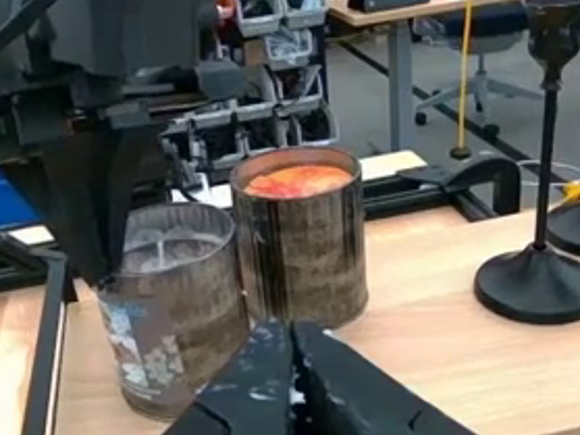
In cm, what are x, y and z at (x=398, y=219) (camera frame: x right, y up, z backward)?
(12.7, -0.3, -83.2)

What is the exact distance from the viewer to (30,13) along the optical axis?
257 millimetres

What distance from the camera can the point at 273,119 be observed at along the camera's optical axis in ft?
8.196

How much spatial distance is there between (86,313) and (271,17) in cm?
200.5

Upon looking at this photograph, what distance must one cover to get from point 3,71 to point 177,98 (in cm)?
8.3

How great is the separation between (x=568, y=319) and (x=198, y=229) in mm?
209

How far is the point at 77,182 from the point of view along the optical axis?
289 millimetres

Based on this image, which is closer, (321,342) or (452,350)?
(321,342)

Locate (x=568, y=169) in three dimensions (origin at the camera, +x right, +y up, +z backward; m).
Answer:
(1.091, 0.187, -2.805)

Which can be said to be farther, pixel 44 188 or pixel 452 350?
pixel 452 350

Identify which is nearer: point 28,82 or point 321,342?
point 321,342

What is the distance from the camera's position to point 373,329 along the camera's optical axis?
15.67 inches

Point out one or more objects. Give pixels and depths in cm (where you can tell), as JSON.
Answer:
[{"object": "clear-silvery glass cup", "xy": [169, 321]}, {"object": "orange-red cup", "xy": [300, 238], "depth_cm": 37.3}]

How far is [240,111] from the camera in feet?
8.041

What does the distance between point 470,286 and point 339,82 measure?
3.854 metres

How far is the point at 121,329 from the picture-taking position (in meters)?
0.316

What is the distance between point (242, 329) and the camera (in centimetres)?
34.4

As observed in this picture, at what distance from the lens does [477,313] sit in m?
0.404
